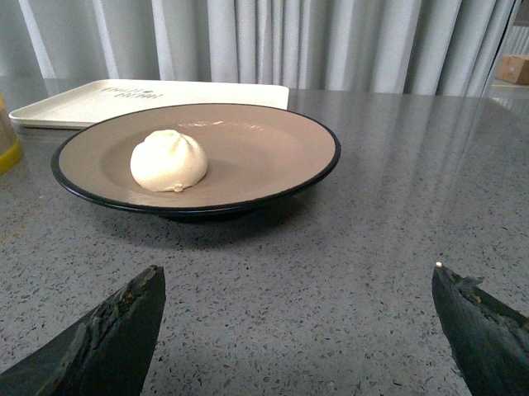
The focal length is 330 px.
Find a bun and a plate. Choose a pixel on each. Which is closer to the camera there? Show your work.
Bun: pixel (169, 160), depth ≈ 23.1 cm
Plate: pixel (264, 144), depth ≈ 31.8 cm
Depths: 23.1 < 31.8
Closer: bun
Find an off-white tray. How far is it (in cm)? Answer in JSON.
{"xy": [99, 103], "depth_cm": 55.8}
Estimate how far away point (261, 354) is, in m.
0.157
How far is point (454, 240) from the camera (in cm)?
23.8
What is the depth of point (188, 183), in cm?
24.3
